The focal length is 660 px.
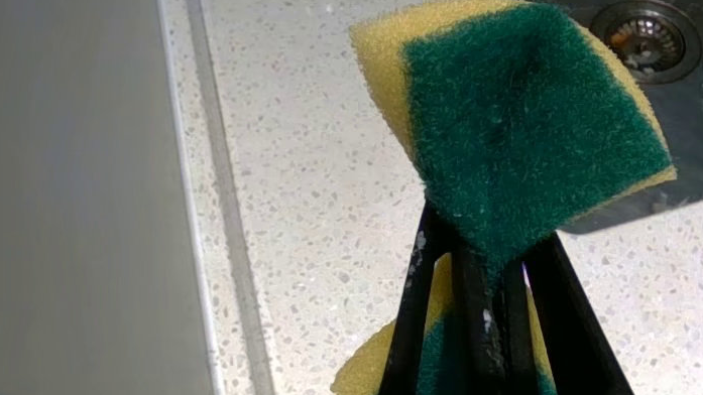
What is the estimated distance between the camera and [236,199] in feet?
1.180

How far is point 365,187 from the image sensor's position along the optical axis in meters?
0.357

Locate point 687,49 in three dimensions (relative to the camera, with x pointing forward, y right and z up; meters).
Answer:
(0.659, 0.347, 0.154)

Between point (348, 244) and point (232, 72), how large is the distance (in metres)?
0.138

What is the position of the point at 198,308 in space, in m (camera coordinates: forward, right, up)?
(0.284, -0.065, -0.047)

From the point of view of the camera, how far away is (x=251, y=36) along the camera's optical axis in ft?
1.379

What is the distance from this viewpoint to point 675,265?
307 mm

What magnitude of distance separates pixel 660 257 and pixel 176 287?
225mm

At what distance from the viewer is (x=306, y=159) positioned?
37.0 centimetres

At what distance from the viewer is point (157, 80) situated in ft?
1.094

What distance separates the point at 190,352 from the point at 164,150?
98 millimetres

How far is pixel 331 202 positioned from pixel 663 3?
1.735ft

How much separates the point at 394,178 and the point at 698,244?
0.524 ft

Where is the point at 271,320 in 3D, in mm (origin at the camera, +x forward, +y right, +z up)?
(322, -39, -60)

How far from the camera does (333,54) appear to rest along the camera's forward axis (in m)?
0.408

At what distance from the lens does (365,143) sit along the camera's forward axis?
37.2 centimetres

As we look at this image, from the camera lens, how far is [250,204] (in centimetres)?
35.9

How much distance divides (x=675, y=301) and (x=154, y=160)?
247 mm
